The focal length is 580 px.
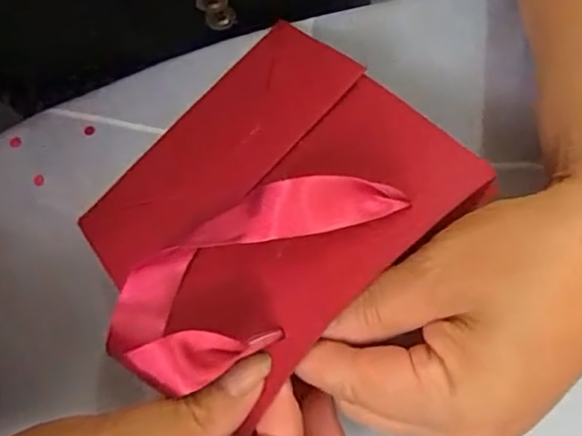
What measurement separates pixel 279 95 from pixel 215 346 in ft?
0.382

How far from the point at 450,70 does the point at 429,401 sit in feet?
0.561

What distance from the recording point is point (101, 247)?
26.7cm

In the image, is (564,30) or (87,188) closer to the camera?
(564,30)

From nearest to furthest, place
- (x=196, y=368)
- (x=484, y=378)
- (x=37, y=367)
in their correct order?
(x=484, y=378)
(x=196, y=368)
(x=37, y=367)

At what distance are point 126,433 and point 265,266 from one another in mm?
70

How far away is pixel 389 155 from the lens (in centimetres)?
22.6

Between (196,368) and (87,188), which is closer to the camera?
(196,368)

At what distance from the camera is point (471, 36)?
275 millimetres

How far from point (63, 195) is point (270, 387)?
0.156m

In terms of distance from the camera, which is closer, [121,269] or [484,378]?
[484,378]

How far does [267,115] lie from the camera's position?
255mm

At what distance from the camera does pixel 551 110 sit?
0.707ft

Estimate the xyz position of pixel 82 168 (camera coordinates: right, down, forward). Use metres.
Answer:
(-0.102, -0.025, 0.297)

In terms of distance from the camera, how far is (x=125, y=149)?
0.961ft

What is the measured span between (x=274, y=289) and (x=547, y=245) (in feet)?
0.317

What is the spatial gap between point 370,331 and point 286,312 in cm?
3.2

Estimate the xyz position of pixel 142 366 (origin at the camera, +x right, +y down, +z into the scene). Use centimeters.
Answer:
(-4.8, 4.9, 20.1)

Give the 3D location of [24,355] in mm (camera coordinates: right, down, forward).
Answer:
(-120, 62, 283)

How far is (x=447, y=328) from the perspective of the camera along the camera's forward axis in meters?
0.175

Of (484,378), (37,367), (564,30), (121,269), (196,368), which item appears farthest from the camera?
(37,367)

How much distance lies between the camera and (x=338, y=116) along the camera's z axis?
24.2 cm

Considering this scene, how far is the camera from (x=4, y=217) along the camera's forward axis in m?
0.298
